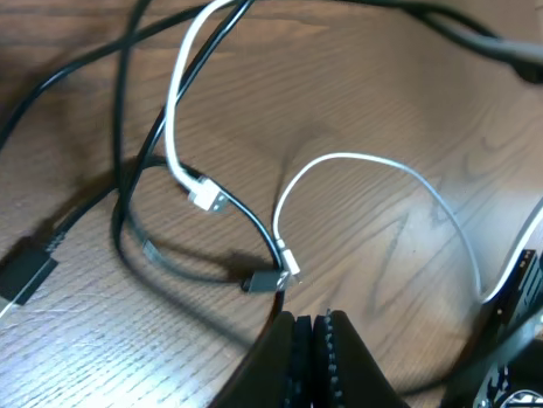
Q1. For the USB plug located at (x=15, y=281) to reach the wood grain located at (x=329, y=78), which depth direction relative to the camera is needed: farther or closer?
A1. farther

Q2. In this photo, is the gripper on the left or the right side of the wood grain?
A2. left

Q3. which direction should the gripper slide sideways so it gets farther from the USB plug?
A3. right

